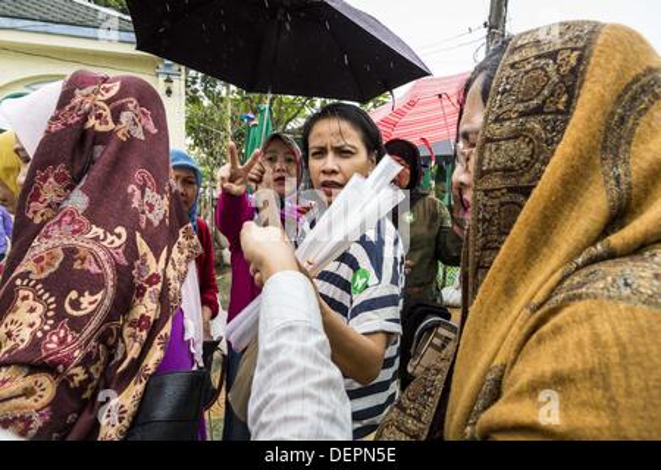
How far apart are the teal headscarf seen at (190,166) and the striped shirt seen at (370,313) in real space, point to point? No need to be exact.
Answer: Close to 1.2 meters.
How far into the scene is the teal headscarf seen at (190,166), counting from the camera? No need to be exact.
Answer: Estimated at 2.4 meters.
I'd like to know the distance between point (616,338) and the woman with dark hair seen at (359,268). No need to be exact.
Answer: It's about 0.7 meters.
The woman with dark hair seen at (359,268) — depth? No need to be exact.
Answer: The camera is 1.5 meters from the woman with dark hair seen at (359,268).
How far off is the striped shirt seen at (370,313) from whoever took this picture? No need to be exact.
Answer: It's about 1.5 meters away.
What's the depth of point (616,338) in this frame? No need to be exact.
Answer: Somewhere near 0.9 meters.
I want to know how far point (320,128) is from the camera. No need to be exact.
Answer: Its depth is about 1.8 meters.
